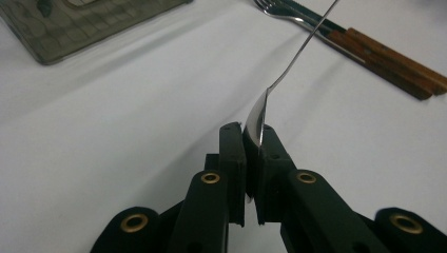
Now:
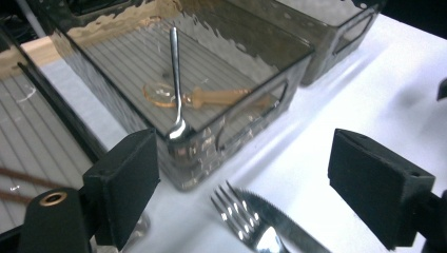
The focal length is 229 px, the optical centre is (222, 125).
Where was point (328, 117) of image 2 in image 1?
out of view
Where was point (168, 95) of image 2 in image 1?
out of view
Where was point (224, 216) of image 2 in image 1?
out of view
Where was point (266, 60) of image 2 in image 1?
out of view
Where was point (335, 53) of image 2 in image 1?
out of view
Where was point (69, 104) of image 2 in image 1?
out of view
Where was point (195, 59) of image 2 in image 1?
out of view
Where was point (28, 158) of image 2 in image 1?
out of view
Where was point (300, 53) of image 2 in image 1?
out of view
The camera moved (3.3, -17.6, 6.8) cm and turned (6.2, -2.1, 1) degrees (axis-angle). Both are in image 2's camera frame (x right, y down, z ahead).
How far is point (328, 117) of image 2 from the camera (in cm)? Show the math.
Match in image 1: out of view, so can't triangulate
Depth ~ 25.1 cm
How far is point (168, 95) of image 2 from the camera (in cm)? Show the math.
Match in image 1: out of view, so can't triangulate
Depth ~ 25.0 cm
